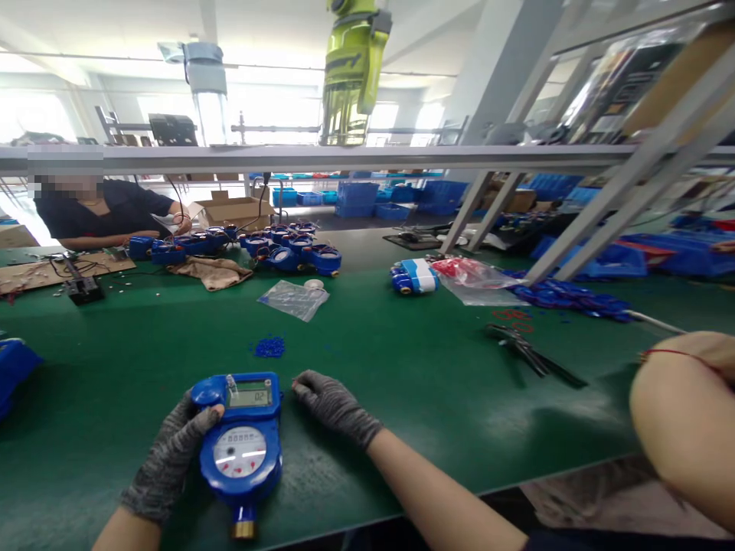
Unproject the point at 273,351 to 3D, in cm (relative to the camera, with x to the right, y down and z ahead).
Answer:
(-19.0, 21.3, 46.8)

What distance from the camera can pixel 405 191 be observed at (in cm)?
635.5

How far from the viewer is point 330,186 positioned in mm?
5266

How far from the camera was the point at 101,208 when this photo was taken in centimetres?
70.9

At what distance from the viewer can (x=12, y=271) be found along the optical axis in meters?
0.48

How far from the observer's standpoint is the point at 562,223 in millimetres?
1283

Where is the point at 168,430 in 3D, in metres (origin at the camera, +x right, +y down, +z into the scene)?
(-0.216, 0.236, 0.211)

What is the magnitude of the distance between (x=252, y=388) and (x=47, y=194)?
1.27 meters

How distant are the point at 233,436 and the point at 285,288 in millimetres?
471

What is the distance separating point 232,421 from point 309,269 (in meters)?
0.61

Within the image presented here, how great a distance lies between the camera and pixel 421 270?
80.9 centimetres

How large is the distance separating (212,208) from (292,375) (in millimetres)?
2808

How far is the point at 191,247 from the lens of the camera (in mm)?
724

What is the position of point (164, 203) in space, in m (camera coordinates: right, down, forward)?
(-0.968, -0.479, 0.907)

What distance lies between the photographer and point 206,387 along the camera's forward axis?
252mm

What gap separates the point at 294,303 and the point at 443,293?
1.592 ft

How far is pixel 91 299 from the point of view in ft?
1.51
